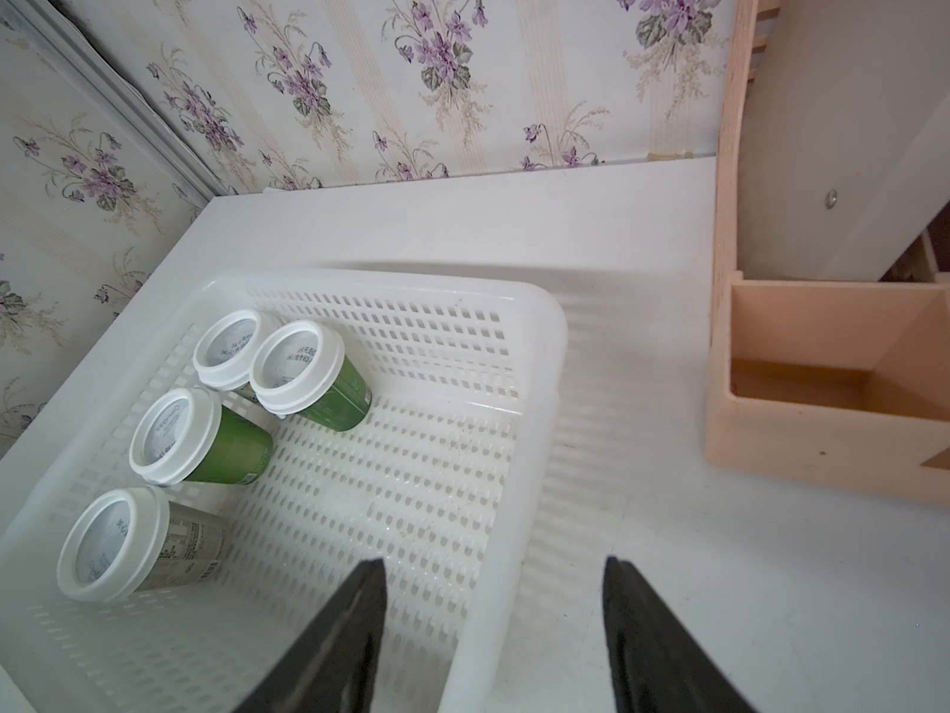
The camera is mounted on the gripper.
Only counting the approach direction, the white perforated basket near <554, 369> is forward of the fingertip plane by 4.5 inches.
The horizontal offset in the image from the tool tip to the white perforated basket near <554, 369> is 1.3 inches right.
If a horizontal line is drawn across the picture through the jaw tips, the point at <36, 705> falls below it.
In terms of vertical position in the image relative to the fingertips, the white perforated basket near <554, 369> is further up.
